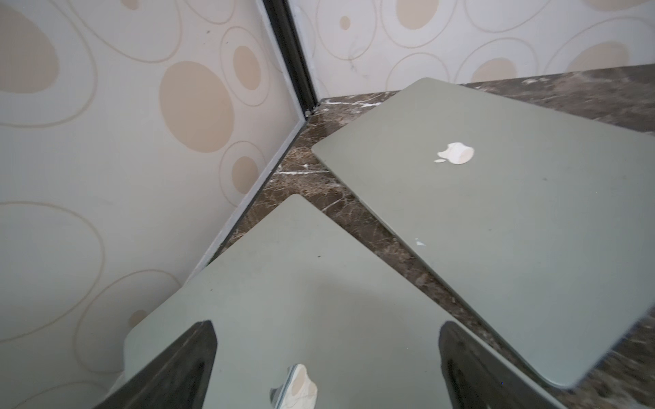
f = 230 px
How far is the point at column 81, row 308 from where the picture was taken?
roughly 218 millimeters
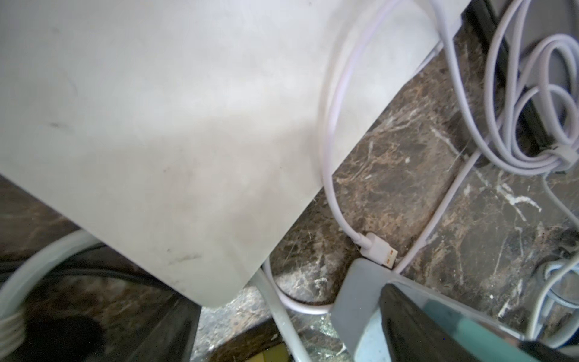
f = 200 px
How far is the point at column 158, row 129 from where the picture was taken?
roughly 70 millimeters
